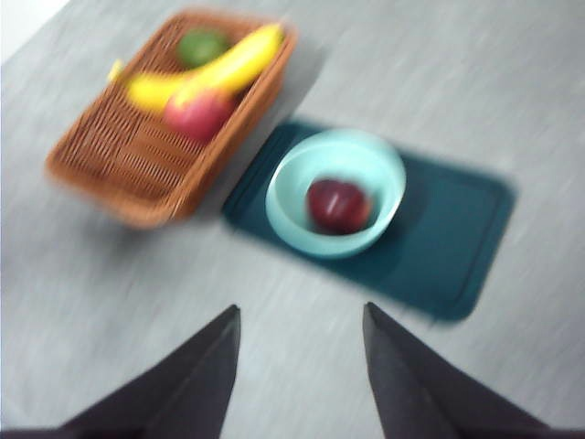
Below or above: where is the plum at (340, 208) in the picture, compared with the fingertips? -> The plum at (340, 208) appears above the fingertips in the picture.
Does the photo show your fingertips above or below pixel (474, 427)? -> In the photo, the fingertips are above pixel (474, 427).
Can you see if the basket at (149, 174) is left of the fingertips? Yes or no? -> Yes.
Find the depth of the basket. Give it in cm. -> The estimated depth of the basket from the camera is 49.5 centimeters.
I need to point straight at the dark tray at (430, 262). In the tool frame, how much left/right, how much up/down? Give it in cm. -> The in-plane displacement from the gripper axis to the dark tray at (430, 262) amounts to 11.9 centimeters right and 10.3 centimeters down.
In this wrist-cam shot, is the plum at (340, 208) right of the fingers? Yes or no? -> Yes.
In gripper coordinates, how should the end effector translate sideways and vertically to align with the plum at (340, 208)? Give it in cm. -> Aligning the claw with the plum at (340, 208) in the gripper's frame takes 3.5 centimeters right and 5.0 centimeters down.
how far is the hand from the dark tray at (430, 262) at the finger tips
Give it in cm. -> Right now, the dark tray is 28.1 centimeters from the gripper tips.
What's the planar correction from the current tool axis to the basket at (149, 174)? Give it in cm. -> Aligning the claw with the basket at (149, 174) in gripper coordinates takes 18.0 centimeters left and 5.8 centimeters down.
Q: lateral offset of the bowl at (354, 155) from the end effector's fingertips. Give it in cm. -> Measured sideways from the fingers, the position of the bowl is 5.3 centimeters right.
